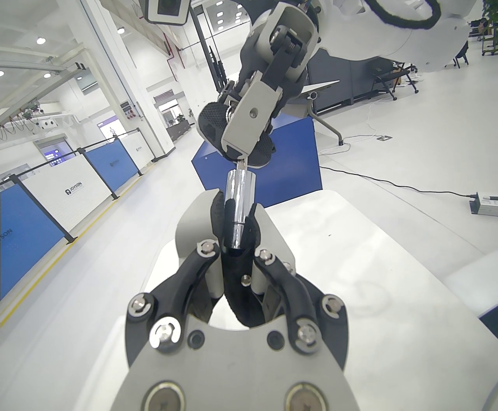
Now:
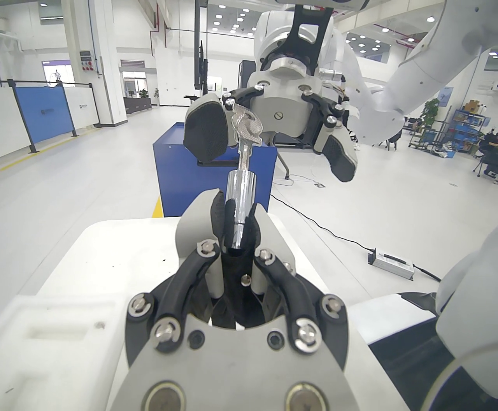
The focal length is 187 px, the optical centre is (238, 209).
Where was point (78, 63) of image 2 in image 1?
[122, 115]
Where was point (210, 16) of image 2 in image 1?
[211, 19]
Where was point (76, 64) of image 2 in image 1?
[121, 116]
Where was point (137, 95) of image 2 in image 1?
[176, 122]
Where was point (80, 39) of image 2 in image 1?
[117, 94]
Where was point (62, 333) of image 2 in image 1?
hidden
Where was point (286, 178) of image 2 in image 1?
[340, 144]
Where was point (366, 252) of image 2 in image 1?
[466, 200]
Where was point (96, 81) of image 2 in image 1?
[141, 124]
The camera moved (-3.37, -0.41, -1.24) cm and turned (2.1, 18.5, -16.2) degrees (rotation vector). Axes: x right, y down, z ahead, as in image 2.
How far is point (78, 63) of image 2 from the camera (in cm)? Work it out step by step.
In image 1: (122, 115)
Lens distortion: too large to triangulate
Depth by eye ≈ 417.8 cm
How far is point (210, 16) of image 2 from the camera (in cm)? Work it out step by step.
In image 1: (211, 19)
Lens distortion: too large to triangulate
Depth by eye ≈ 506.5 cm
